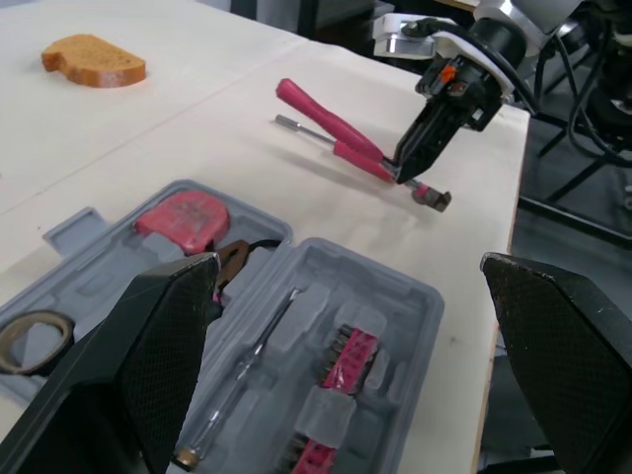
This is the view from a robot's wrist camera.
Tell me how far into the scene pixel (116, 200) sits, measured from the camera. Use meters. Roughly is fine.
I'd estimate 0.33 m.
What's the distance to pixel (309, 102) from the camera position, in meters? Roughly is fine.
I'd say 0.30 m.
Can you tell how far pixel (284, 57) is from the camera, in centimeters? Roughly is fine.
Its depth is about 62 cm.
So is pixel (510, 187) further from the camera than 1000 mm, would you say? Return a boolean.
false
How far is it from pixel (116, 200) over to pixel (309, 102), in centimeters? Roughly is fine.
Approximately 18 cm.
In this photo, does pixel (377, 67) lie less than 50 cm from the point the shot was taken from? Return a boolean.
false
